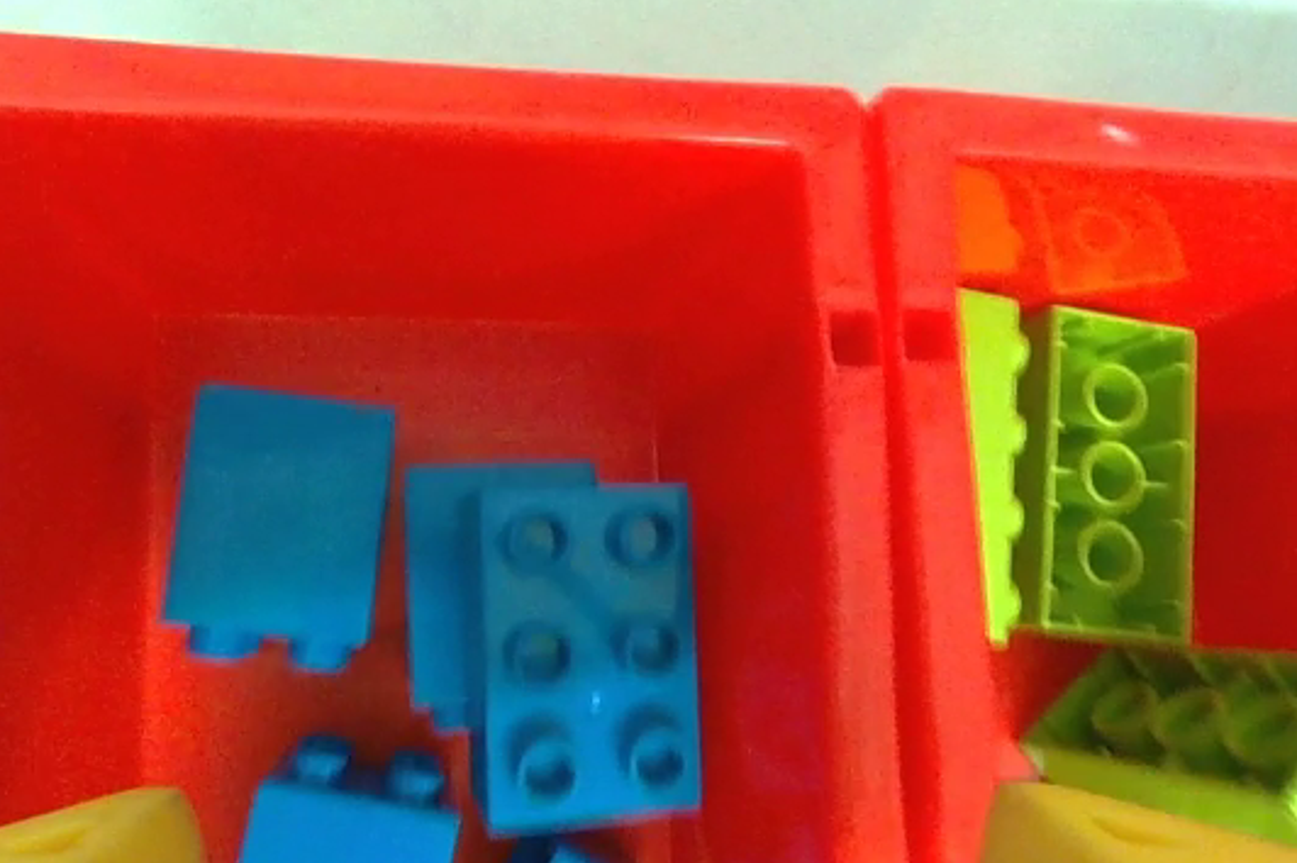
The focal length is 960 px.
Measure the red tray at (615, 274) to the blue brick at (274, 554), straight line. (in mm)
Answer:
75 millimetres
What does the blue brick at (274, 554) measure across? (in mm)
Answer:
30 millimetres
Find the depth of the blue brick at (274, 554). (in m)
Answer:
0.150 metres
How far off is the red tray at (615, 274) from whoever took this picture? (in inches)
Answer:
6.6 inches
